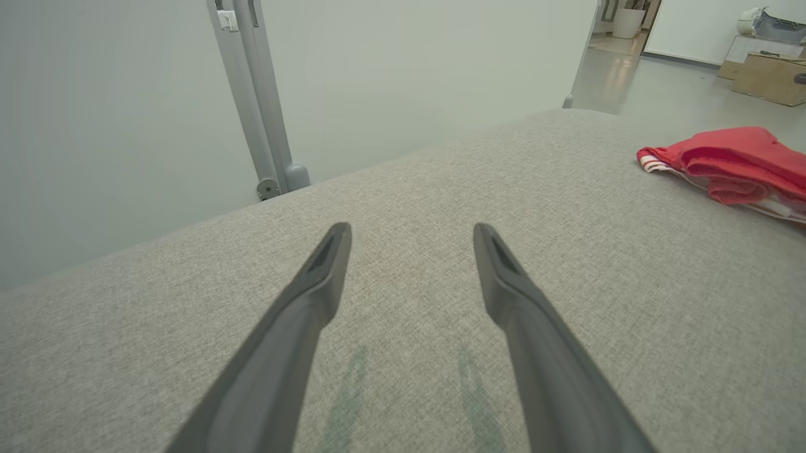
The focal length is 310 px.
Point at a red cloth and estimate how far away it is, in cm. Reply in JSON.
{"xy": [737, 150], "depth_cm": 23.4}
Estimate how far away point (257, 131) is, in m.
0.497
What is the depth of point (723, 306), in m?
0.166
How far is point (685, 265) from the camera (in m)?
0.193
